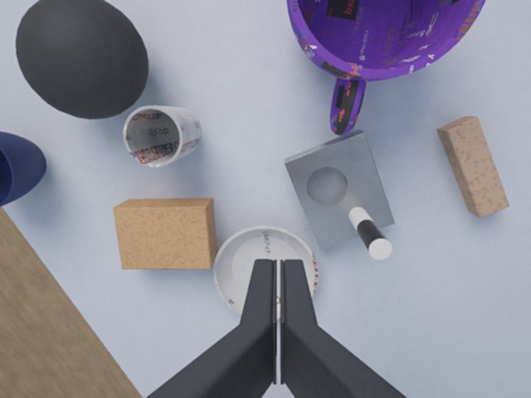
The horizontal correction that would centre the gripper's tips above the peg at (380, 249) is 51 mm.
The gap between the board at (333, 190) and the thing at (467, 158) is 47 mm.
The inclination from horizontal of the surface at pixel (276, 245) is 0°.
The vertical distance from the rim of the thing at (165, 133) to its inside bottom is 44 mm.
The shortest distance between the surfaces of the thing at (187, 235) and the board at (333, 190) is 57 mm.
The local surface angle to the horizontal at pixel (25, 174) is 86°.
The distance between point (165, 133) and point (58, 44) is 82 mm.
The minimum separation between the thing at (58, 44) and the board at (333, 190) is 96 mm.
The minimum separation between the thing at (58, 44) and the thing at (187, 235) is 58 mm.
